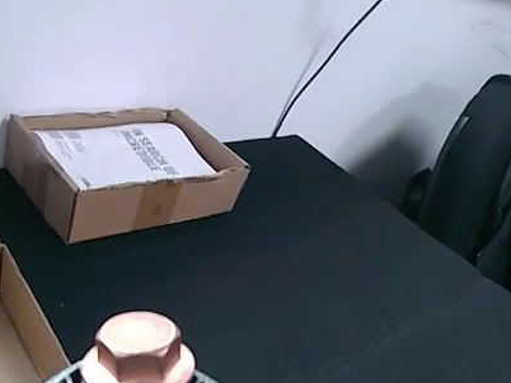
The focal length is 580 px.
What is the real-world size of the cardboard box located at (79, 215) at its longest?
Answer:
22.1 cm
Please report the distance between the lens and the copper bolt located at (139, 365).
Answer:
10.7 cm
